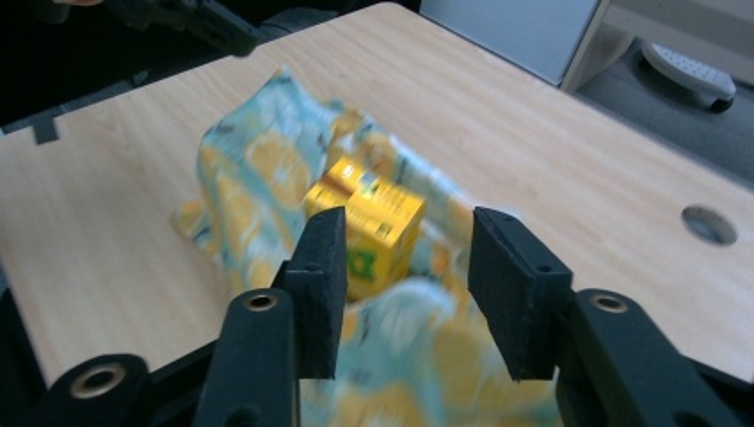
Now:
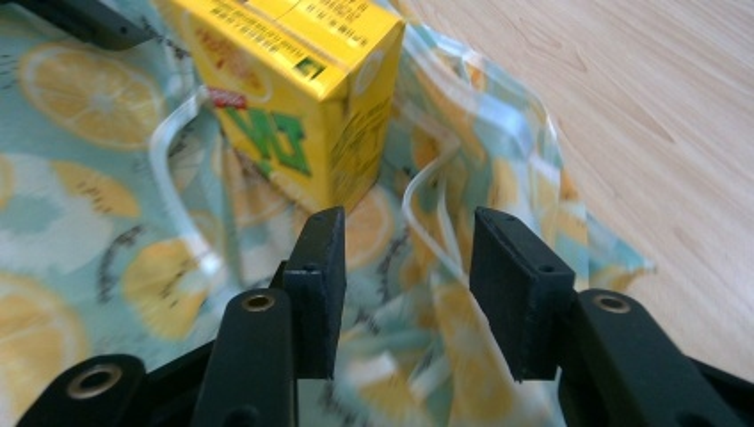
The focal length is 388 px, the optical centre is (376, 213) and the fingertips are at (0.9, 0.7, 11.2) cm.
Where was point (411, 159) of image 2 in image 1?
[429, 266]
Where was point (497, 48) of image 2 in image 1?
[475, 186]
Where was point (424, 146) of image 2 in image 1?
[439, 257]
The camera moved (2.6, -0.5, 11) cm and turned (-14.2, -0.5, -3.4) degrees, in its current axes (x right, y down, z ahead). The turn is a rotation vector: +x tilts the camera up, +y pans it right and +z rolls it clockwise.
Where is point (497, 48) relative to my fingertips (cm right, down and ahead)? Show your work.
In image 1: (475, 186)
Lens distortion: small
Corrected for the turn = (475, 186) rotated by (14.2, 0.5, 3.4) degrees = (488, 92)
Shift in y = 92 - 48 = 44 px
Pixels from centre = 92 - 213 = -121 px
Depth = (focal length * move down - pixels from centre * move ahead) / shift = (388 * (-0.5) - (-121) * 11) / 44 = (-194 - (-1331)) / 44 = 1137 / 44 = 25.8 cm
Right of the camera = (x - centre x) * depth / focal length = (497 - 376) * 25.8 / 388 = 8.0 cm
Down from the camera = (y - centre y) * depth / focal length = (48 - 213) * 25.8 / 388 = -11.0 cm
From the fingertips = (right, down, depth) - fingertips = (8.0, -11.0, 25.8) - (0.9, 0.7, 11.2) = (7.1, -11.7, 14.6) cm
If I closed now, would that point be between the fingertips? no
